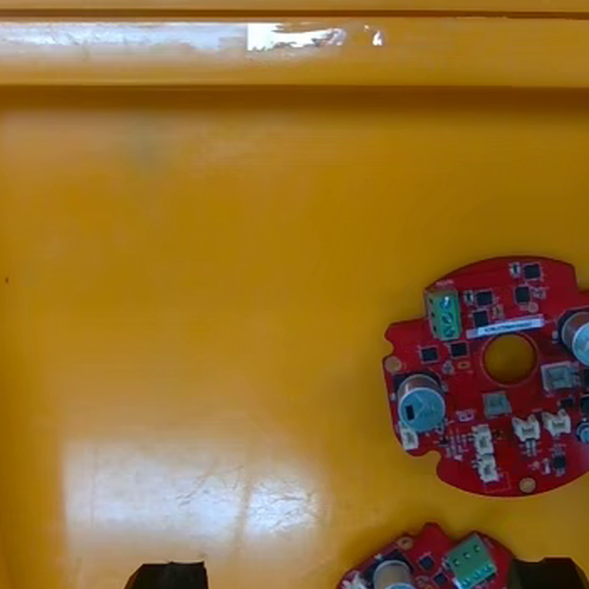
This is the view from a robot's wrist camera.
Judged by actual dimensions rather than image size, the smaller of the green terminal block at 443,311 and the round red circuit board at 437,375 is the green terminal block.
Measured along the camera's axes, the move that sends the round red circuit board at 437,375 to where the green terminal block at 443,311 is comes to 0.0in to the right, 0.9in up and 0.5in back.
